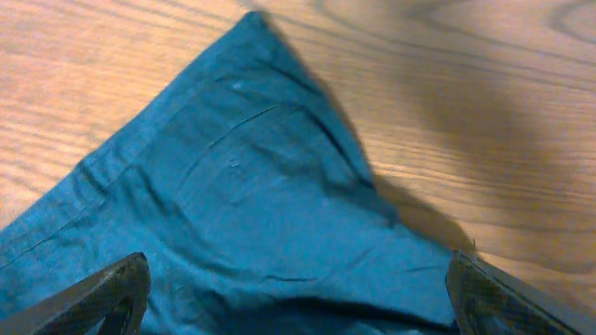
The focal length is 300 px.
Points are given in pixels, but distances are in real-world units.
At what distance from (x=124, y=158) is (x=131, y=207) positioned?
0.153ft

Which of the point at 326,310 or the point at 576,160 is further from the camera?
the point at 576,160

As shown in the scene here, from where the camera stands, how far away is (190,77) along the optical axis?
287mm

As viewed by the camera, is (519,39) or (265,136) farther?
(519,39)

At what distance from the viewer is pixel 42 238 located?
0.915 feet

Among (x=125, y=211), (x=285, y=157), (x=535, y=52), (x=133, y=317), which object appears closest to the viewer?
(x=133, y=317)

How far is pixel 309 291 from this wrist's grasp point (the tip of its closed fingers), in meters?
0.184

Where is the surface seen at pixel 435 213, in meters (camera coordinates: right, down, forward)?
(0.133, 0.045, 0.286)

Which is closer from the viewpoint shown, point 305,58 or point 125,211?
point 125,211

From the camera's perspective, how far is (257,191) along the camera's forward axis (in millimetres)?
243

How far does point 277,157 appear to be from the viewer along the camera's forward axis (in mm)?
246

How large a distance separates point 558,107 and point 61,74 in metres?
0.493

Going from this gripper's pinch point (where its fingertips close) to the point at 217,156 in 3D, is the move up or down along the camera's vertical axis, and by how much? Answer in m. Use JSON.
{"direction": "up", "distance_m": 0.043}

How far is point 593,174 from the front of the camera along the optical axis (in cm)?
28.7

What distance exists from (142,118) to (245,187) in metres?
0.131

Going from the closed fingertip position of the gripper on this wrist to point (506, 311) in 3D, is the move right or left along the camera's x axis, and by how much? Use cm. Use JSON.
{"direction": "right", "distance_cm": 4.9}

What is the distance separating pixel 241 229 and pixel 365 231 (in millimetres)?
101

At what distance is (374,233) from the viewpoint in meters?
0.234

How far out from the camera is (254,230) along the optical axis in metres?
0.251

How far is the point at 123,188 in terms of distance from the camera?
10.79 inches

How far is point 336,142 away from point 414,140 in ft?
0.265

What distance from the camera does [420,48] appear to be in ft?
0.979

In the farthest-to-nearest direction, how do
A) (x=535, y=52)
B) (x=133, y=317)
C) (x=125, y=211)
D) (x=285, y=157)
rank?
(x=535, y=52) → (x=125, y=211) → (x=285, y=157) → (x=133, y=317)

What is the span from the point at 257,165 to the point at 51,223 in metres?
0.209

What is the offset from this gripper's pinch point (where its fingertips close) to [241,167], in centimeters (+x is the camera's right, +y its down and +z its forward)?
(-4.3, -3.4, 15.0)

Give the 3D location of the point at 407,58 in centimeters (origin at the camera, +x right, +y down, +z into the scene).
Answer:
(11.1, -10.7, 29.8)

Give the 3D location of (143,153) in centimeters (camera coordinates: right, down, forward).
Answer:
(-13.9, -1.2, 27.6)
